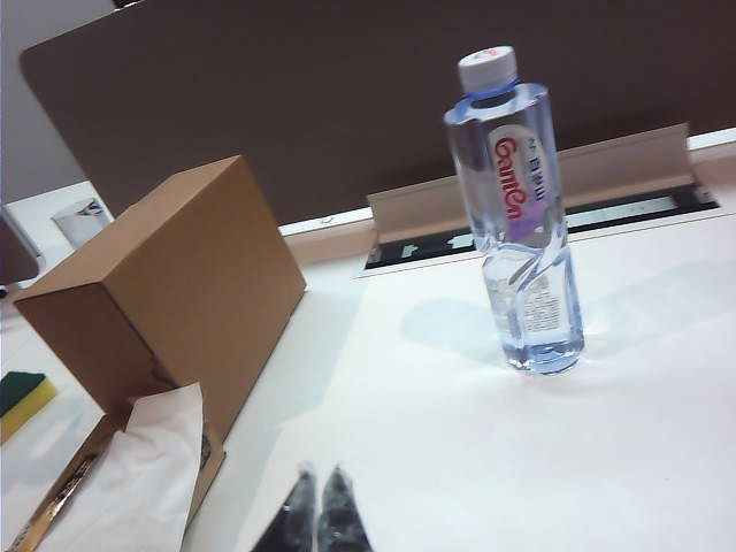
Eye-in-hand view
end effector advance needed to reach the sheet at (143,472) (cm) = 16.9
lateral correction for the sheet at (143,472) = left
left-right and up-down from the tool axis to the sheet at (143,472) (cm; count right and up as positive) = (-15.2, -21.9)
